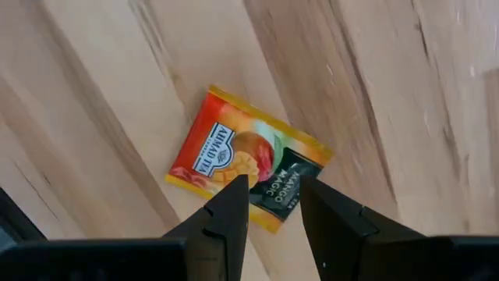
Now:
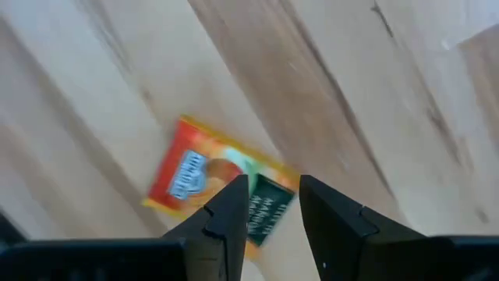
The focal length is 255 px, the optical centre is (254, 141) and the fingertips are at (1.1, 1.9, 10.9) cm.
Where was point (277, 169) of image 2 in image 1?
[305, 143]
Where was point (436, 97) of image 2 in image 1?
[451, 117]
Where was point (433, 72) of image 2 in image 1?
[455, 94]
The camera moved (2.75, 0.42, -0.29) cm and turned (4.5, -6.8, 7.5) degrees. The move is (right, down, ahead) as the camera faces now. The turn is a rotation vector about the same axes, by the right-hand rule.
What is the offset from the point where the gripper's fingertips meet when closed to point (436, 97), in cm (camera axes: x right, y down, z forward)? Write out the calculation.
Same point in image 1: (451, 117)
Lens distortion: small
Without the rotation = (451, 117) rotated by (-4.5, 6.8, -7.5) degrees = (498, 105)
Parallax in x = 498 - 436 = 62 px
Pixels from centre = 498 - 254 = 244 px
Depth = (focal length · move right - pixels from centre · move ahead) / parallax = (255 · 2.75 - 244 · (-0.29)) / 62 = (701.25 - (-70.76)) / 62 = 772.01 / 62 = 12.5 cm
Right of the camera = (x - centre x) · depth / focal length = (436 - 254) · 12.5 / 255 = 8.9 cm
Down from the camera = (y - centre y) · depth / focal length = (97 - 141) · 12.5 / 255 = -2.2 cm
Offset = (right, down, depth) - fingertips = (8.9, -2.2, 12.5) - (1.1, 1.9, 10.9) = (7.8, -4.1, 1.6) cm
Between the fingers? no
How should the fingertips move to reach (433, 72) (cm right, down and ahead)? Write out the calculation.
Same point in image 1: (455, 94)
Lens distortion: small
Without the rotation = (455, 94) rotated by (-4.5, 6.8, -7.5) degrees = (498, 80)
Parallax in x = 498 - 433 = 65 px
Pixels from centre = 498 - 254 = 244 px
Depth = (focal length · move right - pixels from centre · move ahead) / parallax = (255 · 2.75 - 244 · (-0.29)) / 65 = (701.25 - (-70.76)) / 65 = 772.01 / 65 = 11.9 cm
Right of the camera ≈ 8.5 cm
Down from the camera ≈ -3.3 cm
Offset = (right, down, depth) - fingertips = (8.5, -3.3, 11.9) - (1.1, 1.9, 10.9) = (7.4, -5.2, 1.0) cm
Between the fingers? no
